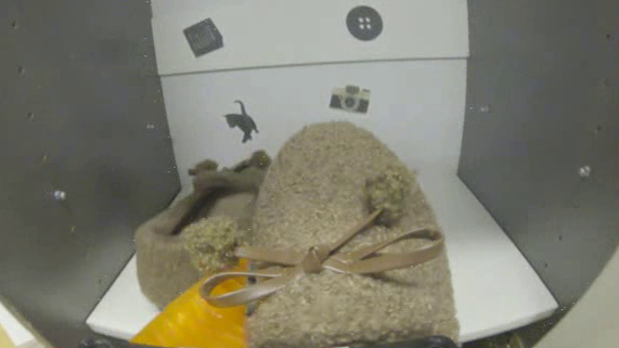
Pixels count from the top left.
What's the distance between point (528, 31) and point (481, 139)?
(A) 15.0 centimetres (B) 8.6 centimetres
(A) 15.0 centimetres
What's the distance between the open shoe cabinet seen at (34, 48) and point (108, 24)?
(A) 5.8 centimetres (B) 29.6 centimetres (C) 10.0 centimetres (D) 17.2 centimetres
(C) 10.0 centimetres
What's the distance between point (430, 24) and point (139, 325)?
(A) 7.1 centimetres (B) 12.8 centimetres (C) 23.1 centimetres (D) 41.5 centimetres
(D) 41.5 centimetres
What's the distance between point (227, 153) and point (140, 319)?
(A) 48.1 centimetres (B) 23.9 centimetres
(B) 23.9 centimetres
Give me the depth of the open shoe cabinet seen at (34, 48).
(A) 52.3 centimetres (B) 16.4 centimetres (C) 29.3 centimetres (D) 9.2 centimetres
(B) 16.4 centimetres
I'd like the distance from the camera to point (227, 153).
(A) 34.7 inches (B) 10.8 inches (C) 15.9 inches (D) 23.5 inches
(C) 15.9 inches
